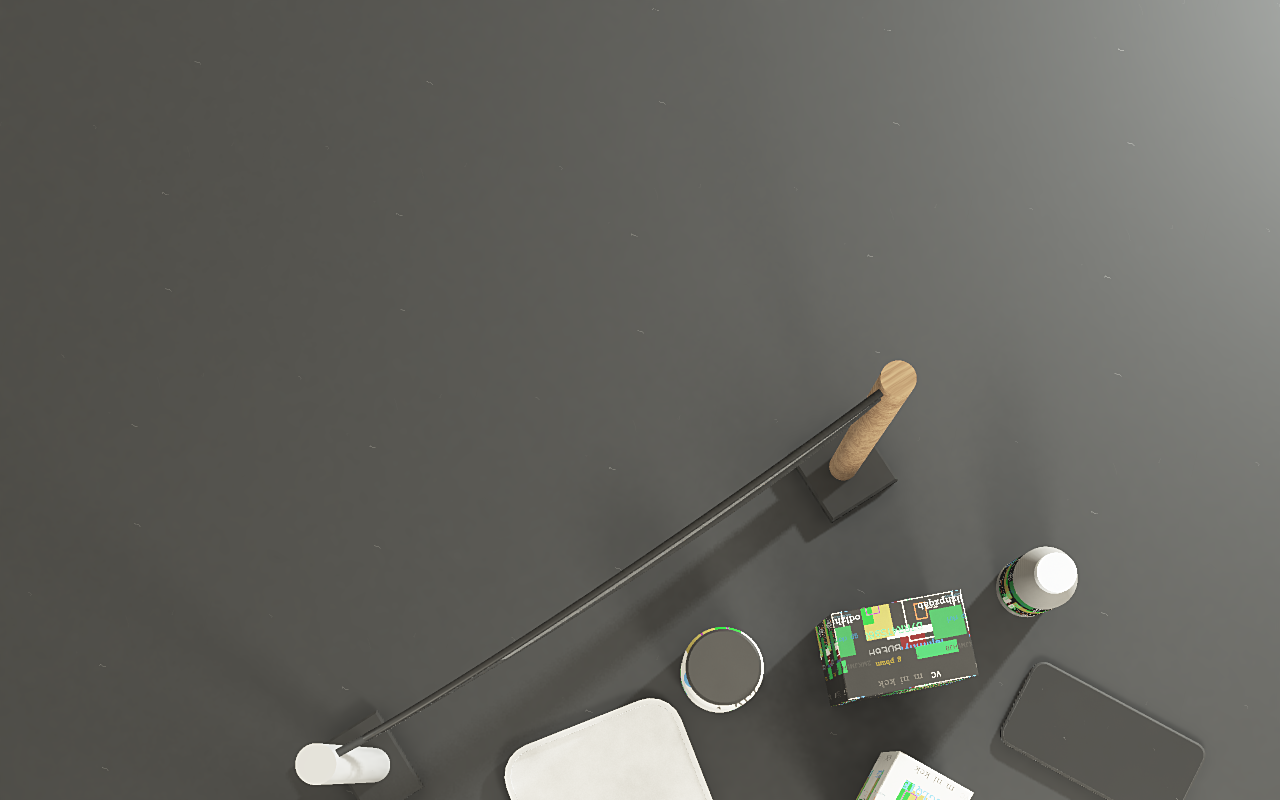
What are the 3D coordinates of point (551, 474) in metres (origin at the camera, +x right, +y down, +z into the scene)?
(-0.073, 0.062, 1.808)

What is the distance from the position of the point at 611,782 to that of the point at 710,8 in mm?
659

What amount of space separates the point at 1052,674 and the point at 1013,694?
0.04m

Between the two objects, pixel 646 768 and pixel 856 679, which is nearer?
pixel 856 679

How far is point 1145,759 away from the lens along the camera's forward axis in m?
1.76

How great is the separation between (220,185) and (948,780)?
2.556 feet

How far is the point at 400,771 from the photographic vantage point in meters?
1.75

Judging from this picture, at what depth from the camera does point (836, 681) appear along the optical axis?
1.68 m

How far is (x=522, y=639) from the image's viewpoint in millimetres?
1522

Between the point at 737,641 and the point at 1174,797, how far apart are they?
0.39 m

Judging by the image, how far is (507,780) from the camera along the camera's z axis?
175.7 centimetres

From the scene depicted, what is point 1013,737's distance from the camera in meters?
1.76

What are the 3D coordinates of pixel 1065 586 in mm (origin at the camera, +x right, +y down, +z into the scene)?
(321, 141, 1648)

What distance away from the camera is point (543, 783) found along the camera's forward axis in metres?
1.76

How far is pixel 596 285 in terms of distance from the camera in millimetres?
1835

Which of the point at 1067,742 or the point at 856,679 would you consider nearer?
the point at 856,679

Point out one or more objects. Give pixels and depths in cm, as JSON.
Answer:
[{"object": "box", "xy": [896, 647], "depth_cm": 162.0}, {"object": "phone", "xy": [1099, 739], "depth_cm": 176.1}]

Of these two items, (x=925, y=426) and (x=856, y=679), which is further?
(x=925, y=426)
